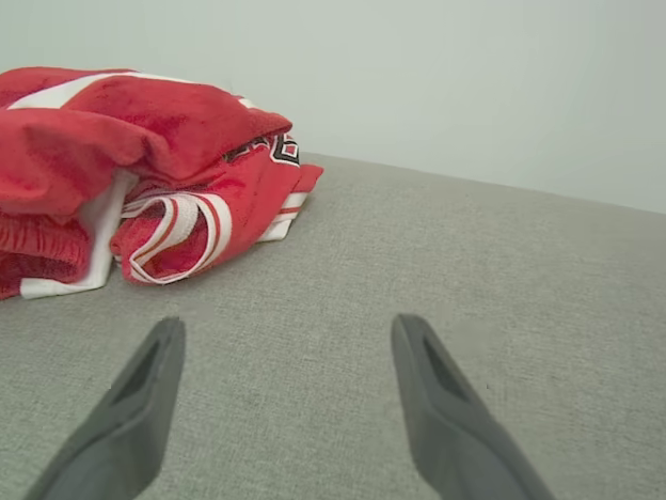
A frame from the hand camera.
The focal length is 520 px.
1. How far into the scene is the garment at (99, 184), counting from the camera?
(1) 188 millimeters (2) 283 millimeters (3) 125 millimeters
(2) 283 millimeters
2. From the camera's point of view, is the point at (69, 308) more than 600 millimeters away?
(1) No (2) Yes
(1) No
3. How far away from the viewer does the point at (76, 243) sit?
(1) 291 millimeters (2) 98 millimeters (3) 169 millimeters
(1) 291 millimeters
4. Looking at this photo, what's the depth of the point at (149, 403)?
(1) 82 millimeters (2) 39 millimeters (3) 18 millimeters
(1) 82 millimeters
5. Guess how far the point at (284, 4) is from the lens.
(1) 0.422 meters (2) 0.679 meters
(2) 0.679 meters
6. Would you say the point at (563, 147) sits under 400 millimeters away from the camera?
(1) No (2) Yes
(1) No
